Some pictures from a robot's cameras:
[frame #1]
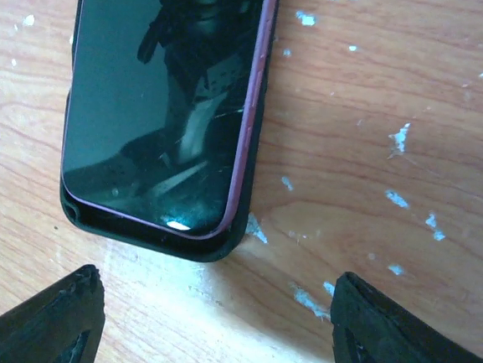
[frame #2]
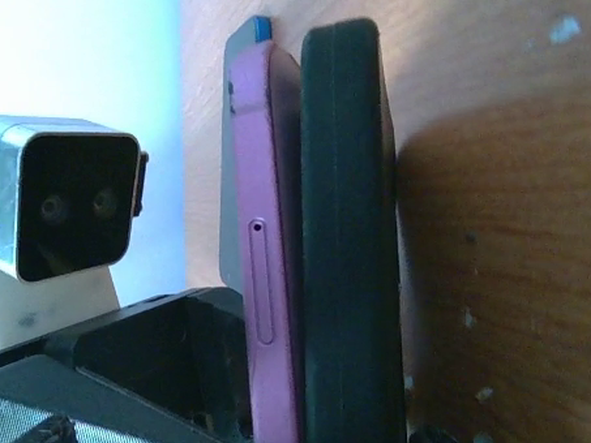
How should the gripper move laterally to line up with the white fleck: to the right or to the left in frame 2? right
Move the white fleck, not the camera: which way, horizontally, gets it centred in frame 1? left
